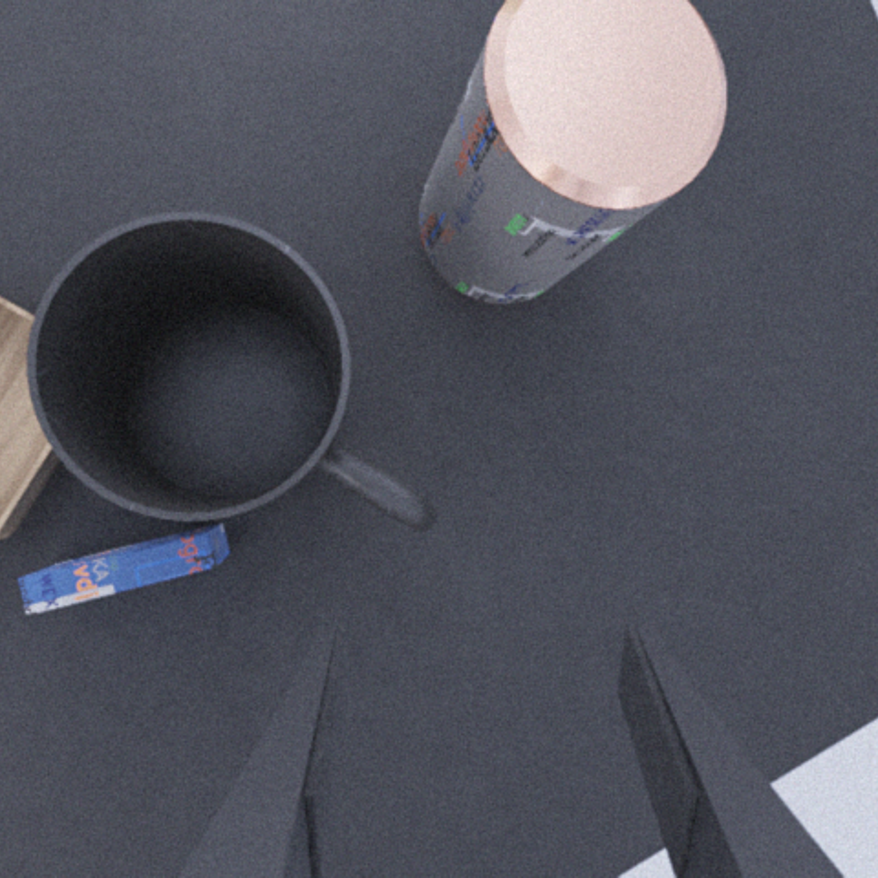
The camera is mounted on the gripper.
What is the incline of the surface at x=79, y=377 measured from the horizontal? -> 90°
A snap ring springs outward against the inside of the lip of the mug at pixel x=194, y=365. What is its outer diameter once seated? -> 0.075 m
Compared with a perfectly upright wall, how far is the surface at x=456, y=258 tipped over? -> 0°
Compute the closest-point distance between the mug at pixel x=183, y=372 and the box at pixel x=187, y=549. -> 0.007 m
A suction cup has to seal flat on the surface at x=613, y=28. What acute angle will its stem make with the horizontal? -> 90°
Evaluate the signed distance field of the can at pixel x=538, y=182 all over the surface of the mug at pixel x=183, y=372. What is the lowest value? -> 0.055 m
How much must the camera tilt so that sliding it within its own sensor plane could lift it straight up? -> 80°
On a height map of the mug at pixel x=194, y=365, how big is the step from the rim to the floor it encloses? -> 0.093 m
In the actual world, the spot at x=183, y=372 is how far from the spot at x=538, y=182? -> 0.156 m
